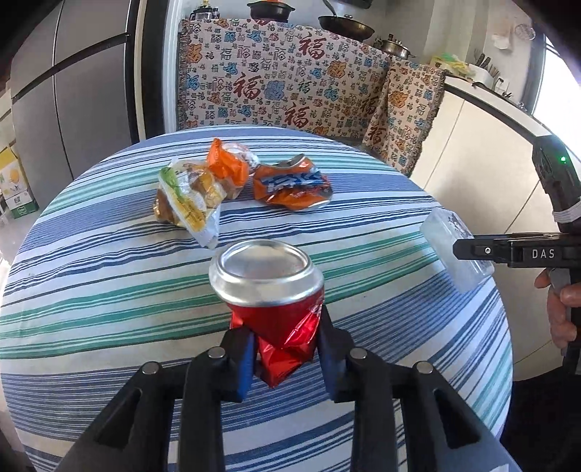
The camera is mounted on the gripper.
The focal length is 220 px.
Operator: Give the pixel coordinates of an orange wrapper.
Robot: column 227, row 167
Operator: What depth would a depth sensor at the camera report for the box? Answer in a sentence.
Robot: The camera is 18.0 centimetres from the box.
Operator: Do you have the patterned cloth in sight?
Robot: yes
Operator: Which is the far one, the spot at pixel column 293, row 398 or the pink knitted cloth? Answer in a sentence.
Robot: This photo doesn't show any pink knitted cloth.
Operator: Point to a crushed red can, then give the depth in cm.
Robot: column 267, row 269, 10.2 centimetres
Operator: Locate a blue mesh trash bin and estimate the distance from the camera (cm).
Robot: I can't find the blue mesh trash bin in this picture.
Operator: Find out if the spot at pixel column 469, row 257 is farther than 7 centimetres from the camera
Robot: yes
